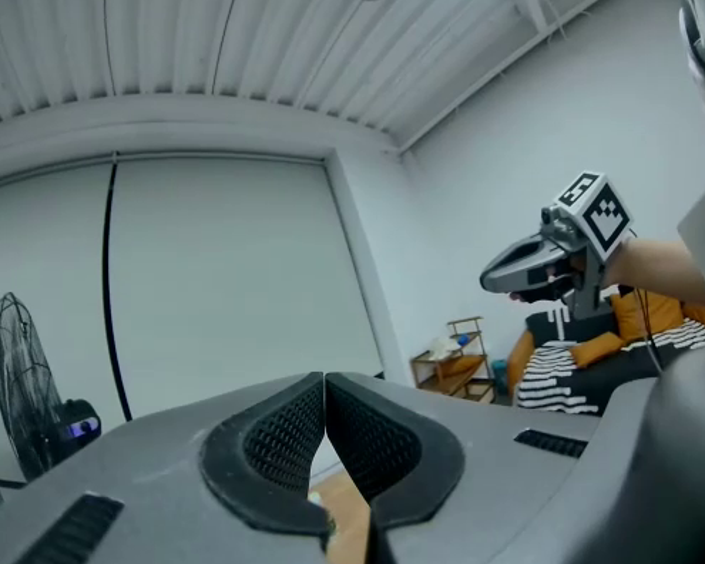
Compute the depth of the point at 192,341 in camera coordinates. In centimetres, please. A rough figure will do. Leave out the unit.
100

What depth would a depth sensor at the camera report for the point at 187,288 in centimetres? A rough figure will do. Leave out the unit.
104

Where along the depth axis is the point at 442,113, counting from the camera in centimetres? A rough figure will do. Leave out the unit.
175

